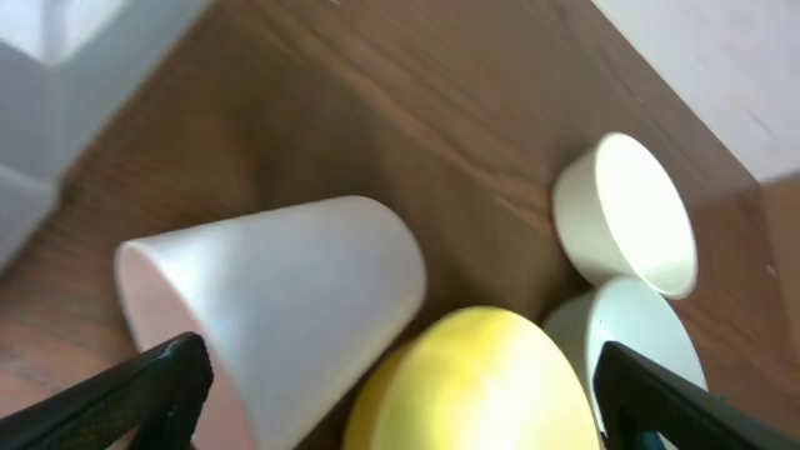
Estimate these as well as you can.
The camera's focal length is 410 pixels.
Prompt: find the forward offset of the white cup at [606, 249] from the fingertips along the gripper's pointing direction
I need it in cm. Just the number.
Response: 15.2

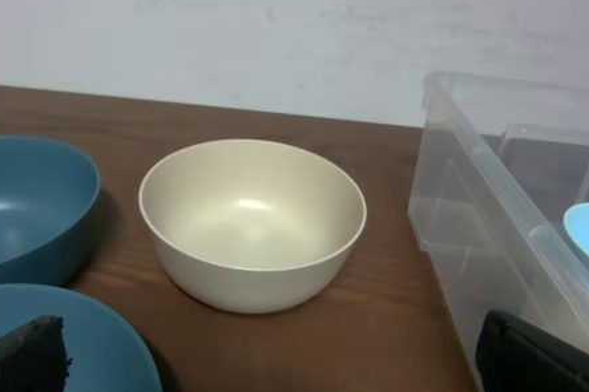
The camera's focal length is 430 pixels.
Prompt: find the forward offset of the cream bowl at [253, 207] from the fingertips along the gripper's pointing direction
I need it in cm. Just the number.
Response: 26.9

